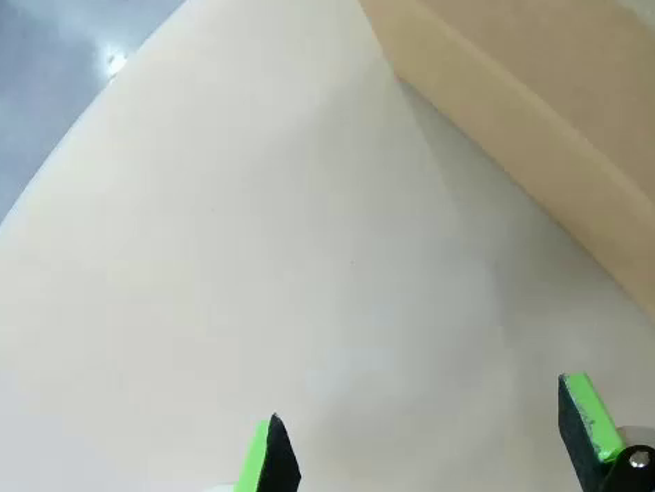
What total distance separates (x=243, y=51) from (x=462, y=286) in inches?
7.70

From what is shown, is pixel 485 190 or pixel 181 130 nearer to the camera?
pixel 485 190

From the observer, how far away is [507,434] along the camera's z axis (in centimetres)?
22.2

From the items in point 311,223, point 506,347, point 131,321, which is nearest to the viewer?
point 506,347

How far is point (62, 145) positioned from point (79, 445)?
0.22 m

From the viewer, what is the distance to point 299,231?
27.0cm

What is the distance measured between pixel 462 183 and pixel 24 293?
0.33 metres

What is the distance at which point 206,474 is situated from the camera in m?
0.27

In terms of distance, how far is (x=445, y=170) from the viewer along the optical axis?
249 millimetres

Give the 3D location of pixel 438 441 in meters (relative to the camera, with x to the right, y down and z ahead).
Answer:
(0.054, 0.097, 0.232)

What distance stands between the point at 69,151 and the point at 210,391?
21.0 cm

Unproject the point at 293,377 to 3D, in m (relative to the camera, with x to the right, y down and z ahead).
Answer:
(-0.019, 0.070, 0.261)

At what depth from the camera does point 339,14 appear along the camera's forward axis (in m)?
0.28

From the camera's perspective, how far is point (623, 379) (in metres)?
0.21

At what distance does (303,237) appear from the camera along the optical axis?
26.9 cm

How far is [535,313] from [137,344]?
9.15 inches

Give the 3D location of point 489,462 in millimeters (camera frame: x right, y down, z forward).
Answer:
(78, 107, 223)

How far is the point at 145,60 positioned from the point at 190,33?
0.128ft

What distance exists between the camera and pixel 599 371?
8.34 inches

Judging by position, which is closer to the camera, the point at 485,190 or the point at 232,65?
the point at 485,190

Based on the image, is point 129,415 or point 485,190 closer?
point 485,190

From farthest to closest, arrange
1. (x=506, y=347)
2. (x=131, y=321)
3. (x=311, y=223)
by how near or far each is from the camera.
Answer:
1. (x=131, y=321)
2. (x=311, y=223)
3. (x=506, y=347)

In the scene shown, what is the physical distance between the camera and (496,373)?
22.8 centimetres
